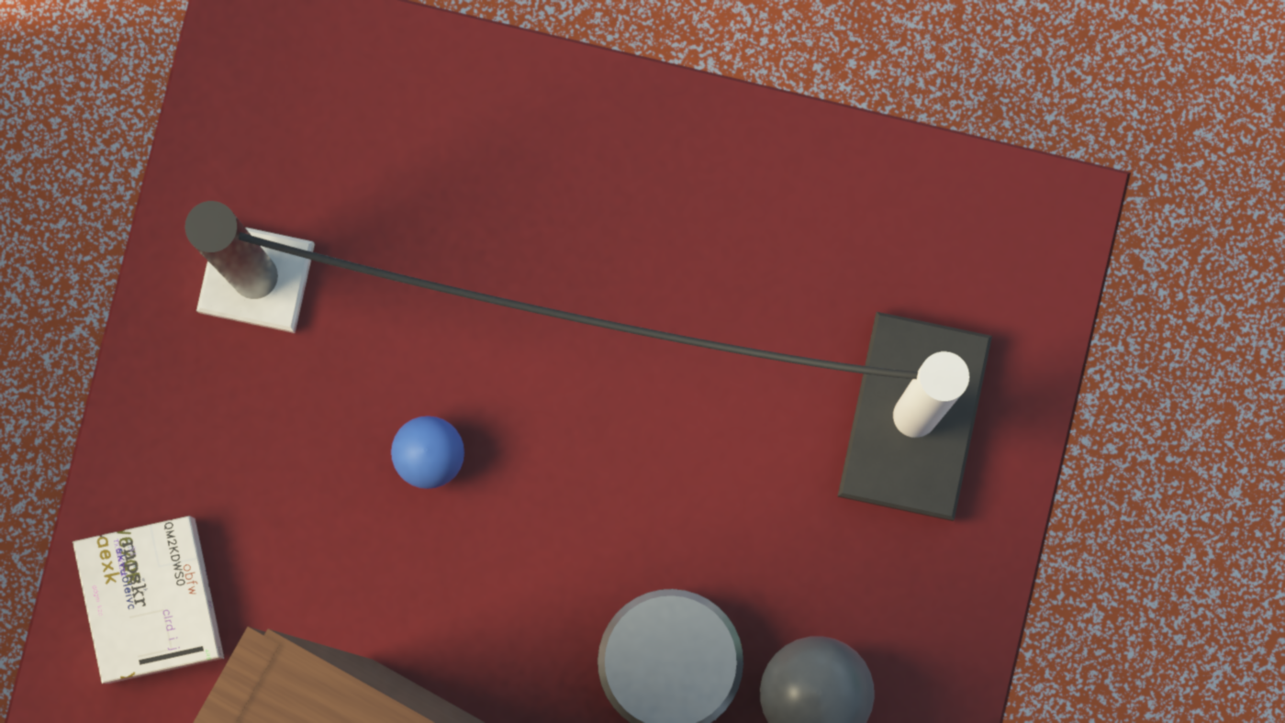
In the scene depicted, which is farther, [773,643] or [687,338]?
[773,643]

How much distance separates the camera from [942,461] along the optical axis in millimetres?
2448

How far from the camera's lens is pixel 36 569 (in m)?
3.291

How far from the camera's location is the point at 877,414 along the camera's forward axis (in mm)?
2451

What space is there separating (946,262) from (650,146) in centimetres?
19.0

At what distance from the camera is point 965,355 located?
245.4cm

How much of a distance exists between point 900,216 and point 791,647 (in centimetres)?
27.1

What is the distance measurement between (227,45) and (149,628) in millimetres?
354

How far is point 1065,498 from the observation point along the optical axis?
3.291m

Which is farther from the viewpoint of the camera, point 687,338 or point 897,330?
point 897,330

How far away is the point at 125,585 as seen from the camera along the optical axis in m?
2.431

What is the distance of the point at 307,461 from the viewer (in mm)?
2466

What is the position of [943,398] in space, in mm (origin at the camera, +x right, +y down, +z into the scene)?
(159, 20, 2191)

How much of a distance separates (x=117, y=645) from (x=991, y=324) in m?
0.551

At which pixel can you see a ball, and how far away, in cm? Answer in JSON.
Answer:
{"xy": [428, 452], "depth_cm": 242.3}

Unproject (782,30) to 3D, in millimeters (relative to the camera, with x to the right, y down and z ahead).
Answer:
(112, -266, 3327)

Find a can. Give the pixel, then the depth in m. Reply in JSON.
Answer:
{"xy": [670, 659], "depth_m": 2.418}

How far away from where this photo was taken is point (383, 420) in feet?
8.096
